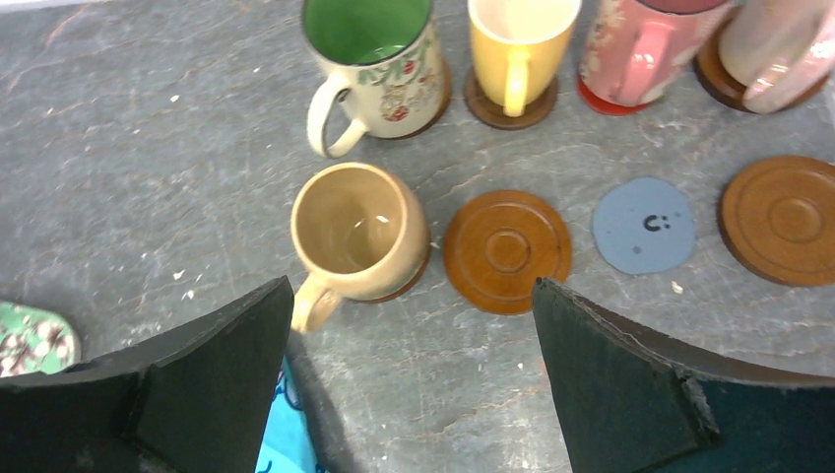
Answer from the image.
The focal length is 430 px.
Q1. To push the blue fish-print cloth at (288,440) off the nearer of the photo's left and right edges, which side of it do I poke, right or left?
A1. right

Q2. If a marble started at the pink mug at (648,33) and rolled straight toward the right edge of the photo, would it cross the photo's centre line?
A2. no

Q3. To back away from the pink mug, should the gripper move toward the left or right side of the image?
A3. left

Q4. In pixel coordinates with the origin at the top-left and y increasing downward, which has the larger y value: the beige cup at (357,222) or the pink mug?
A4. the beige cup

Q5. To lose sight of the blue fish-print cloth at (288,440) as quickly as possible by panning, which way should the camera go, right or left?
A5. right

